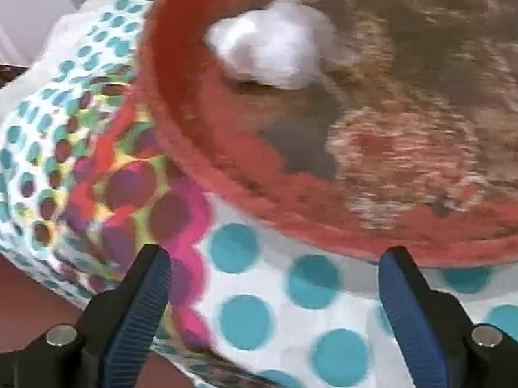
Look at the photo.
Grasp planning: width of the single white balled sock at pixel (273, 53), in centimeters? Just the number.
7
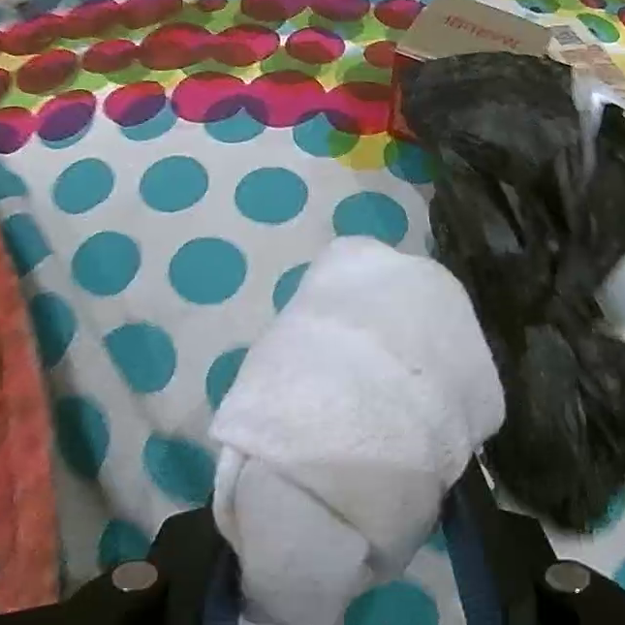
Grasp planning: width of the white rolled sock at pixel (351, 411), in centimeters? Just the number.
4
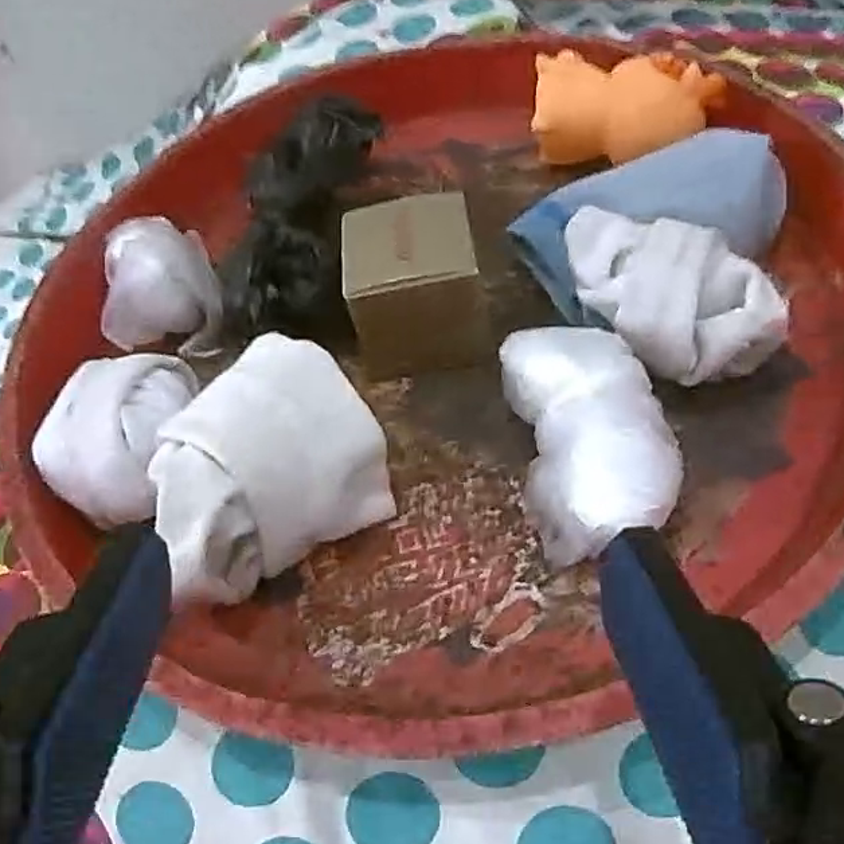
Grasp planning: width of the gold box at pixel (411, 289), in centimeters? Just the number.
4
